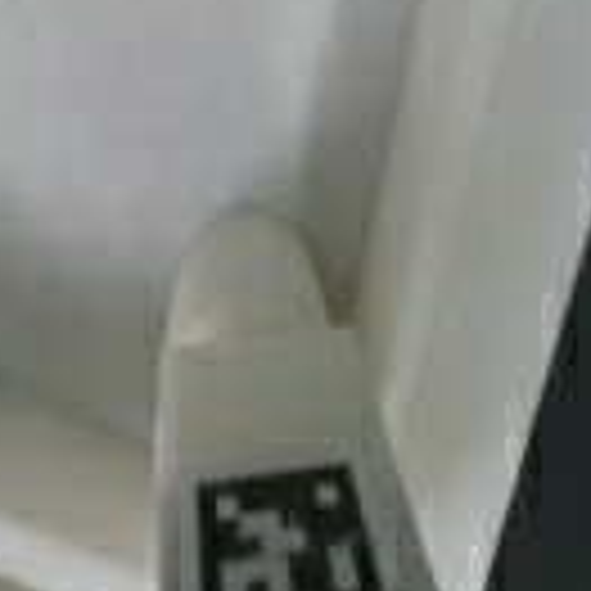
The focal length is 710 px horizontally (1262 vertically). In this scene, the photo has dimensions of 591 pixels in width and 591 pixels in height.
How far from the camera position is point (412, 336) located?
12.0 cm

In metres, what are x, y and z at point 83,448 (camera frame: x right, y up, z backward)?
(-0.041, -0.017, -0.137)

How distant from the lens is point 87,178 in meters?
0.133

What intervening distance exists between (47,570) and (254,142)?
5.8 centimetres

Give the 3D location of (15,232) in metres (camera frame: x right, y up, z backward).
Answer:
(-0.053, 0.007, -0.133)

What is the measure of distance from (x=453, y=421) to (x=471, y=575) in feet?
0.058

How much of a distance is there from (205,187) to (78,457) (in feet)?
0.125

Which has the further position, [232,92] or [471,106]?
[232,92]

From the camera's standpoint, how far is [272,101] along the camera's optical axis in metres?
0.135

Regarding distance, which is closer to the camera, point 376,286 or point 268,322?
point 268,322

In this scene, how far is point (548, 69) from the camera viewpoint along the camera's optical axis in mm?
112

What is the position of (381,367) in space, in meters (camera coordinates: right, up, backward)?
(0.015, -0.007, -0.124)

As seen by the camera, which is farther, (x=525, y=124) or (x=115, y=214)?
(x=115, y=214)

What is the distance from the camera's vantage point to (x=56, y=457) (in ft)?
0.433

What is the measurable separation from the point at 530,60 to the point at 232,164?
0.054 meters

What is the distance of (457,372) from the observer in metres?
0.121

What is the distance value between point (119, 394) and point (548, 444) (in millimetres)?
93

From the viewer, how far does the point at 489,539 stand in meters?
0.128

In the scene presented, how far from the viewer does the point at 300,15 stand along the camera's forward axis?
0.133 metres

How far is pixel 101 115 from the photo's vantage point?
5.18 inches

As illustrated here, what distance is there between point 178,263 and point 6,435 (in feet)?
0.120
